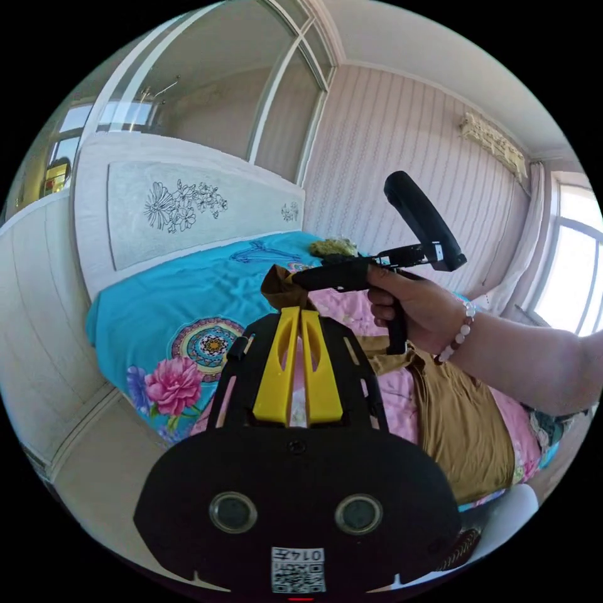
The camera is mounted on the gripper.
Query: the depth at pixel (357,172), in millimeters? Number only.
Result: 1674
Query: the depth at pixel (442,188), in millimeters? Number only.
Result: 1443
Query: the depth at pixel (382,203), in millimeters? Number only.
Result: 1771
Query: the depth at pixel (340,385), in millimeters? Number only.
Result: 71
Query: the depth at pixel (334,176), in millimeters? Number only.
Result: 1773
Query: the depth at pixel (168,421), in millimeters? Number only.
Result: 266
